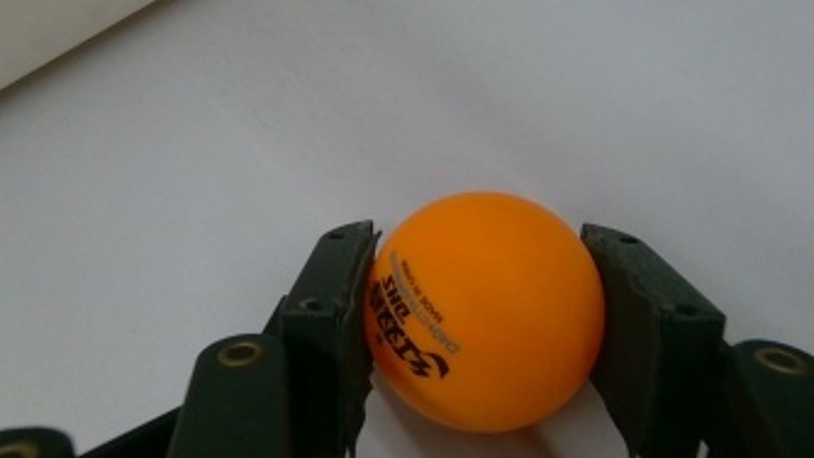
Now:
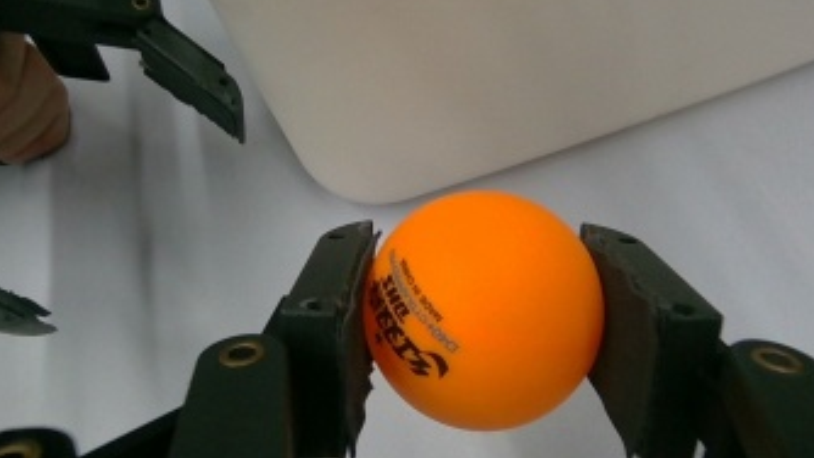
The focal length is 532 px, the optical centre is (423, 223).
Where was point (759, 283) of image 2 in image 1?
[289, 206]
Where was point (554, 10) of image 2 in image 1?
out of view
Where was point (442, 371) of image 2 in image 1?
moved
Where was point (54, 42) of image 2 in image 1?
moved
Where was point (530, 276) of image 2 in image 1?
moved
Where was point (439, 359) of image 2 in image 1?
moved
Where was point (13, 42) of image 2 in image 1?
out of view
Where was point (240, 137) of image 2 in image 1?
moved
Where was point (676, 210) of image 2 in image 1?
[175, 142]
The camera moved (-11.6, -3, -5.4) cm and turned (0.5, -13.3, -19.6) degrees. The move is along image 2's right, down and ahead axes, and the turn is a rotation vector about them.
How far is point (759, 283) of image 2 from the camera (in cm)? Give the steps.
Match in image 1: (289, 206)
Lens distortion: small
Corrected for the turn = (289, 206) rotated by (-0.5, 13.3, 19.6) degrees = (425, 189)
Shift in x = 425 - 759 = -334 px
Pixels from centre = 425 - 423 = 2 px
Depth = (focal length * move right - pixels from centre * move ahead) / shift = (532 * (-11.6) - 2 * (-5.4)) / (-334) = (-6171.2 - (-10.8)) / (-334) = -6160.4 / (-334) = 18.4 cm
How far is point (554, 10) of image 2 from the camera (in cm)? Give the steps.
Match in image 1: out of view, so can't triangulate
Estimated depth ≈ 14.2 cm
